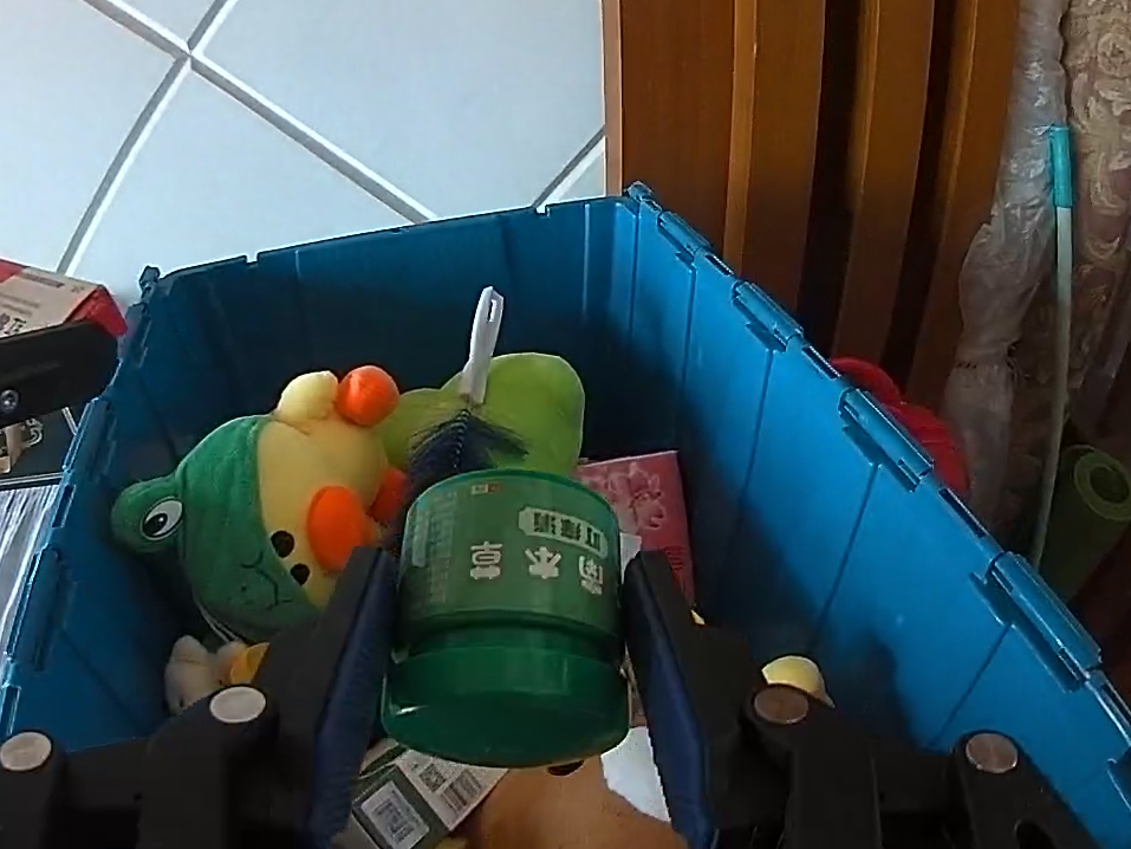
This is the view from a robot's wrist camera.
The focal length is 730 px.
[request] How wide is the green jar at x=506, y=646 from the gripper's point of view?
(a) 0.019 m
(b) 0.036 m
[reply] b
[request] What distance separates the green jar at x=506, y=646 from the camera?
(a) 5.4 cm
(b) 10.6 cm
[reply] b
